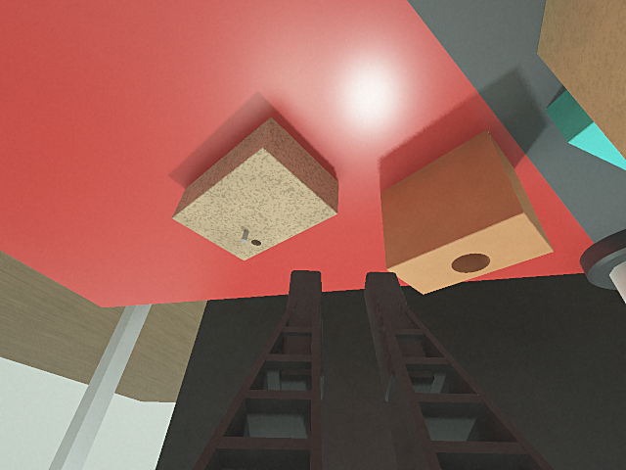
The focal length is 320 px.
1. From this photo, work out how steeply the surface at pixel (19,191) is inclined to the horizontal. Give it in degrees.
about 0 degrees
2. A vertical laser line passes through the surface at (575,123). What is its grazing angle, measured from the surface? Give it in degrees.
about 0 degrees
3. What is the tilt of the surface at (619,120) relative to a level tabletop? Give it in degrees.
about 90 degrees
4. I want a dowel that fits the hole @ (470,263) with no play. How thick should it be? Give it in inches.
about 1 inch
